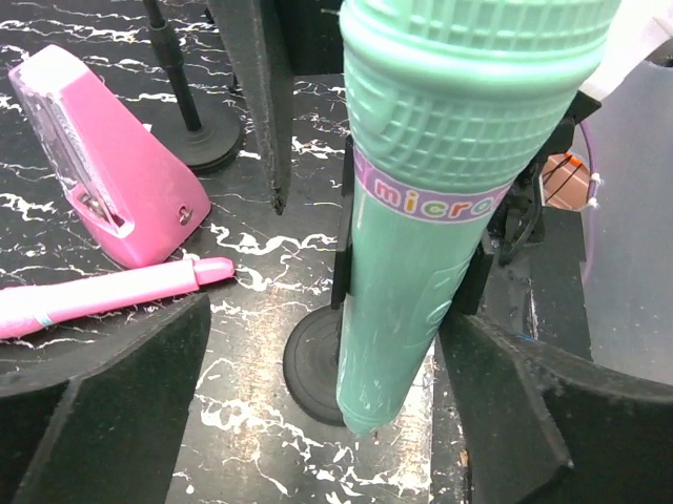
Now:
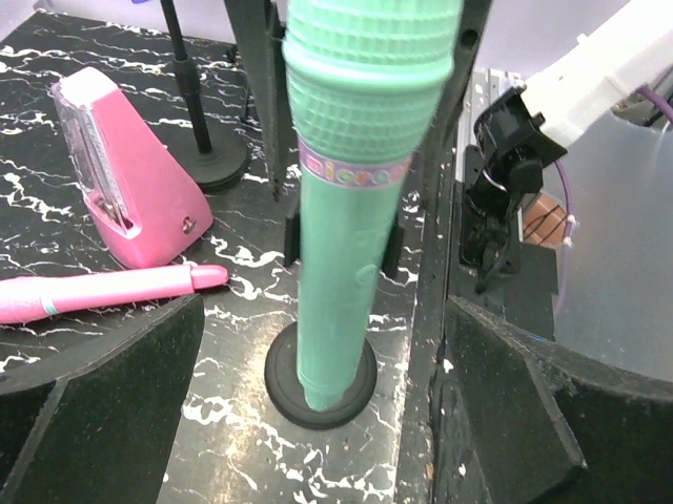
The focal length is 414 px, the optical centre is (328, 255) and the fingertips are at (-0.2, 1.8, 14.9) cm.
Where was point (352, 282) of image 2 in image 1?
[421, 323]
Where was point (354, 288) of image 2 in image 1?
[423, 328]
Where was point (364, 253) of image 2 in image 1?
[441, 292]
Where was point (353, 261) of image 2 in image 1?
[427, 302]
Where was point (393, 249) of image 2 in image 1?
[474, 280]
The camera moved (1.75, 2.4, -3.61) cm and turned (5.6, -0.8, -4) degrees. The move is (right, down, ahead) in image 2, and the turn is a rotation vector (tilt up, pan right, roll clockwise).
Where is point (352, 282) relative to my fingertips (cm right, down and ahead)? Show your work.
Same point in image 1: (421, 323)
Lens distortion: small
Without the rotation = (421, 323) rotated by (-5.6, 0.8, 4) degrees = (423, 372)
Parallax in y = 372 - 282 = 90 px
Pixels from centre = 372 - 255 = 117 px
Depth = (focal length × move down - pixels from centre × move ahead) / parallax = (414 × 2.4 - 117 × (-3.61)) / 90 = (993.6 - (-422.37)) / 90 = 1415.97 / 90 = 15.7 cm
Right of the camera = (x - centre x) × depth / focal length = (352 - 328) × 15.7 / 414 = 0.9 cm
Down from the camera = (y - centre y) × depth / focal length = (282 - 255) × 15.7 / 414 = 1.0 cm
From the fingertips = (right, down, depth) - fingertips = (0.9, 1.0, 15.7) - (-0.2, 1.8, 14.9) = (1.1, -0.8, 0.8) cm
Between the fingers? maybe
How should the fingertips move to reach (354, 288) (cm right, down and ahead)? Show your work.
Same point in image 1: (423, 328)
Lens distortion: small
Without the rotation = (423, 328) rotated by (-5.6, 0.8, 4) degrees = (424, 378)
Parallax in y = 378 - 288 = 90 px
Pixels from centre = 378 - 255 = 123 px
Depth = (focal length × move down - pixels from centre × move ahead) / parallax = (414 × 2.4 - 123 × (-3.61)) / 90 = (993.6 - (-444.03)) / 90 = 1437.63 / 90 = 16.0 cm
Right of the camera = (x - centre x) × depth / focal length = (354 - 328) × 16.0 / 414 = 1.0 cm
Down from the camera = (y - centre y) × depth / focal length = (288 - 255) × 16.0 / 414 = 1.3 cm
From the fingertips = (right, down, depth) - fingertips = (1.0, 1.3, 16.0) - (-0.2, 1.8, 14.9) = (1.2, -0.5, 1.1) cm
Between the fingers? maybe
